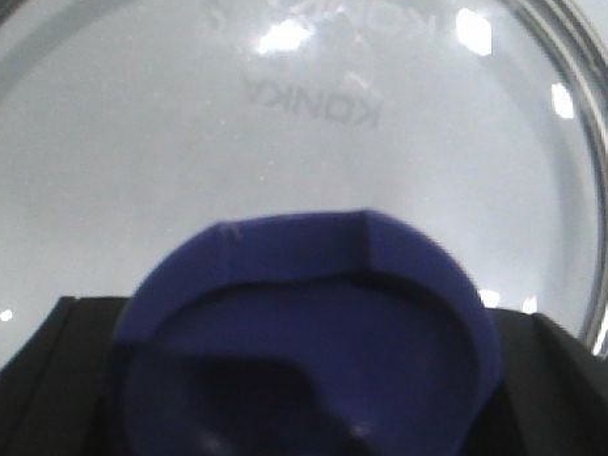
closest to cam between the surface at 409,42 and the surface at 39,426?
The surface at 39,426.
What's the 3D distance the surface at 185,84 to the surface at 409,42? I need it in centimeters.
5.6 cm.
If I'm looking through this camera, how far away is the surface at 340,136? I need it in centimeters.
16.0 cm.
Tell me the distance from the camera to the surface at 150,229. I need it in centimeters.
16.1 cm.
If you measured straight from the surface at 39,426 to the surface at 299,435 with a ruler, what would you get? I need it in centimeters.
3.2 cm.
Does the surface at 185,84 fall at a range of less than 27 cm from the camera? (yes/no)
Yes.
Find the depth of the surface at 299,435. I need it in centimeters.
8.5 cm.
